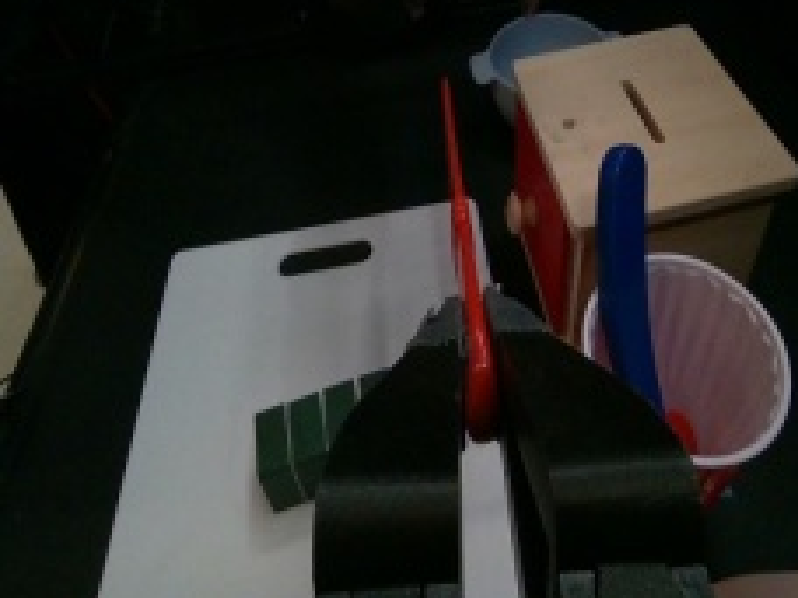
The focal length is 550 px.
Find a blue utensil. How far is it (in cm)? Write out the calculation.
Location: (624, 169)
Edge pixels: (601, 282), (646, 279)
Size in the image = √((646 − 601)² + (282 − 279)²) = 45 px
Real size ≈ 2.5 cm
Depth = focal length × real size ÷ size in the image = 550 × 2.5 ÷ 45 = 30.6 cm
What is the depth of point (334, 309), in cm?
45.0
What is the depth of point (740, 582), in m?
0.312
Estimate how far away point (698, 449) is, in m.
0.326
